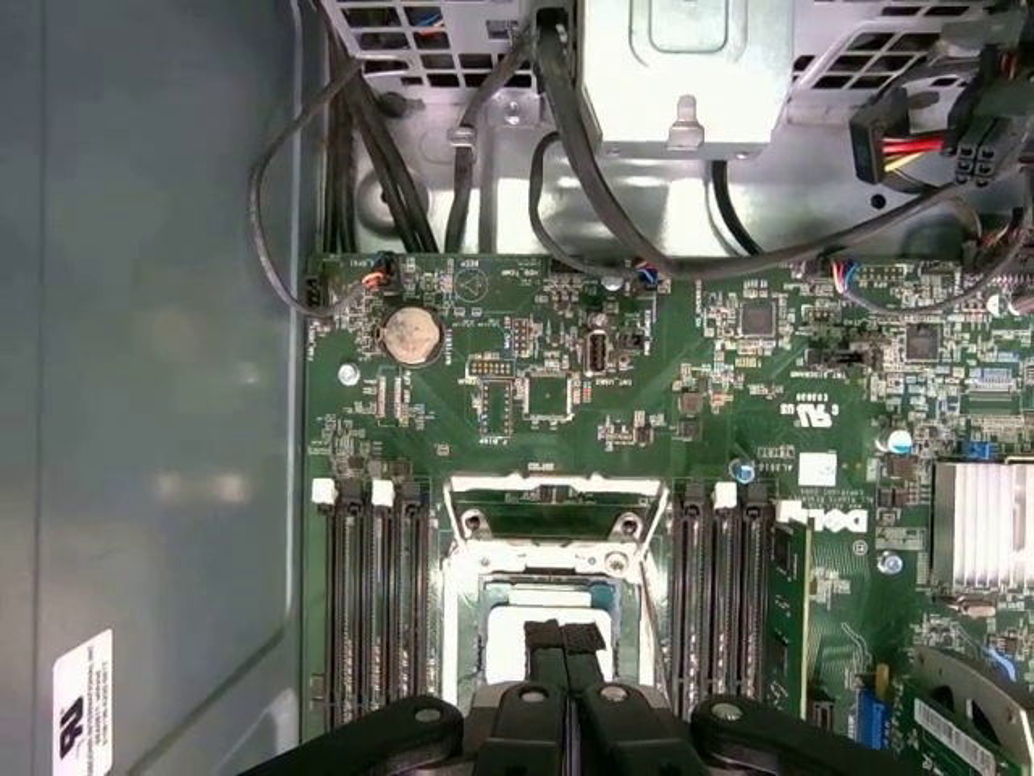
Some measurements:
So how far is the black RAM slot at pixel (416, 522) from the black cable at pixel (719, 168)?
0.168 meters
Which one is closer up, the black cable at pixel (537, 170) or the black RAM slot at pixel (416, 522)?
the black cable
